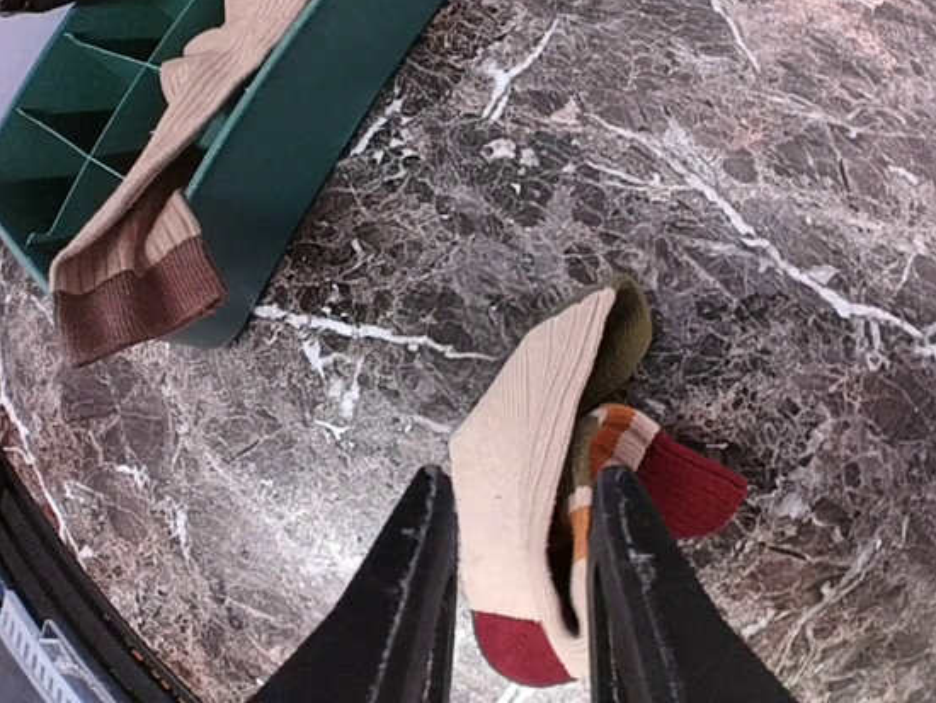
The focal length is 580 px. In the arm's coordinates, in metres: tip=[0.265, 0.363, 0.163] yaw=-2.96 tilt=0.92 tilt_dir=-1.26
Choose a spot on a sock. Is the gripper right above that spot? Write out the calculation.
Sock: pixel (696, 494)
Going straight down, the gripper lands at: (577, 486)
Error right in the picture ≈ 0.041 m
Error up in the picture ≈ -0.005 m
Picture right, in the arm's axes = (cos(yaw), sin(yaw)) = (cos(-2.96), sin(-2.96)) = (-0.984, -0.181)
Picture up, in the arm's axes = (-sin(yaw), cos(yaw)) = (0.181, -0.984)
Move = error right × picture right + error up × picture up = 0.041 × (-0.984, -0.181) + (-0.005) × (0.181, -0.984) = (-0.041, -0.003) m
Target = tip + move = (0.265, 0.363) + (-0.041, -0.003) = (0.224, 0.360) m
Distance to move = √((-0.041)² + (-0.003)²) = 0.041 m
Lined up (within 0.02 m)? 0.041 ≥ 0.02, so no
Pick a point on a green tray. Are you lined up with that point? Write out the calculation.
Green tray: pixel (84, 114)
Going straight down, the gripper lands at: (577, 486)
Error right in the picture ≈ -0.323 m
Error up in the picture ≈ 0.215 m
Picture right, in the arm's axes = (cos(yaw), sin(yaw)) = (cos(-2.96), sin(-2.96)) = (-0.984, -0.181)
Picture up, in the arm's axes = (-sin(yaw), cos(yaw)) = (0.181, -0.984)
Move = error right × picture right + error up × picture up = -0.323 × (-0.984, -0.181) + 0.215 × (0.181, -0.984) = (0.357, -0.153) m
Target = tip + move = (0.265, 0.363) + (0.357, -0.153) = (0.622, 0.210) m
Distance to move = √(0.357² + (-0.153)²) = 0.388 m
Lined up (within 0.02 m)? 0.388 ≥ 0.02, so no
